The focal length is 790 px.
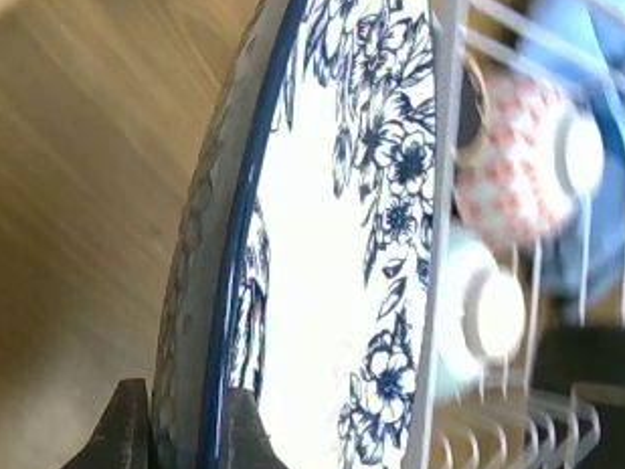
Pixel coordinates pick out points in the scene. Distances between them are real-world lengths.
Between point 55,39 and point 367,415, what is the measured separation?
0.188m

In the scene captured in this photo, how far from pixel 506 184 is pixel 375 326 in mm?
254

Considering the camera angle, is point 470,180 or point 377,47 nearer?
point 377,47

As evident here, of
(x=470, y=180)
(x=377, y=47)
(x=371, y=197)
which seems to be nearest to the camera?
(x=377, y=47)

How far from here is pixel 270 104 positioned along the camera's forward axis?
12.0 centimetres

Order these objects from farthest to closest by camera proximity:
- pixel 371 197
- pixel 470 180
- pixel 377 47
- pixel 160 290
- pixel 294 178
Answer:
pixel 470 180
pixel 160 290
pixel 371 197
pixel 377 47
pixel 294 178

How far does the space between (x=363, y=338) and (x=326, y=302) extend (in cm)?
3.4

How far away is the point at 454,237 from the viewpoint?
438 mm

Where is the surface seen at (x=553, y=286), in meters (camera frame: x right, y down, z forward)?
(0.179, 0.040, 0.614)

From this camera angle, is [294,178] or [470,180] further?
[470,180]

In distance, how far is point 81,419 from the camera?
320mm

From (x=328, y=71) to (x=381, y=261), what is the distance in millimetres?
77

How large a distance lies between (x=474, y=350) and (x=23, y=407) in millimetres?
230

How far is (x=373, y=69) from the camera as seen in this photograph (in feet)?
0.710

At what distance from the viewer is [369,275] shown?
245 millimetres

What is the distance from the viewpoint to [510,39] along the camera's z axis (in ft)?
1.902

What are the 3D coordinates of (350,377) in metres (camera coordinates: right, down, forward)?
(0.012, 0.045, 0.247)

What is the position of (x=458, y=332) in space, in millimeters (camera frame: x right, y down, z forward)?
(74, 51, 413)

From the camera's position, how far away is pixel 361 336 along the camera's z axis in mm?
248

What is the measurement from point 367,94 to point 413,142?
0.122ft

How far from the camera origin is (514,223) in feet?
1.609

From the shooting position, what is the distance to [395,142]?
242 mm

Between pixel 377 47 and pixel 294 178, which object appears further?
pixel 377 47
